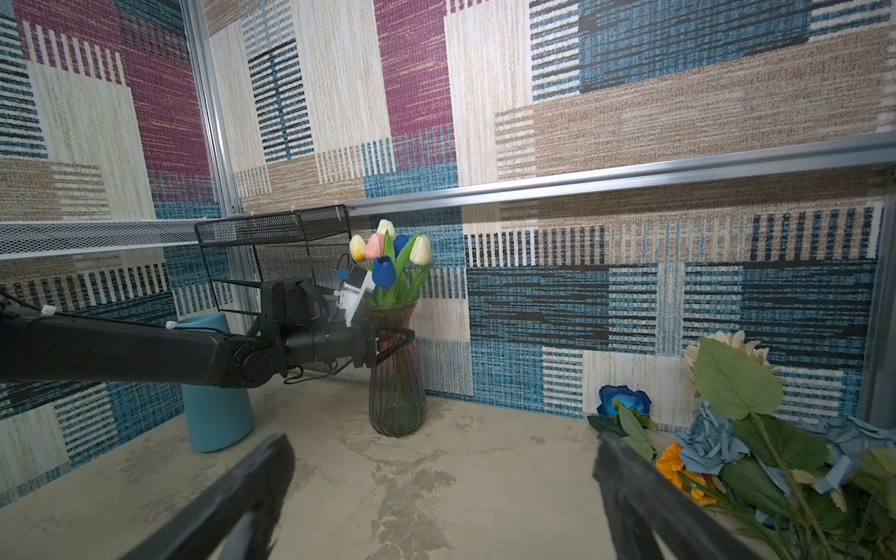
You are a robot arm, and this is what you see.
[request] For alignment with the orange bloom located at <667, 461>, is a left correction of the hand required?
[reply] No.
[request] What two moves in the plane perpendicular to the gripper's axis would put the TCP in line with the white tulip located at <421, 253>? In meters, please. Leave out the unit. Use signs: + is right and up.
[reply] (-0.029, -0.110)
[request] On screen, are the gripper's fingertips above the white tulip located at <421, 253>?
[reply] No.
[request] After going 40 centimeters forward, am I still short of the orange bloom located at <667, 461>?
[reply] No.
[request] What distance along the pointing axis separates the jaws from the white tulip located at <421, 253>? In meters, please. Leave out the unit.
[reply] 0.406
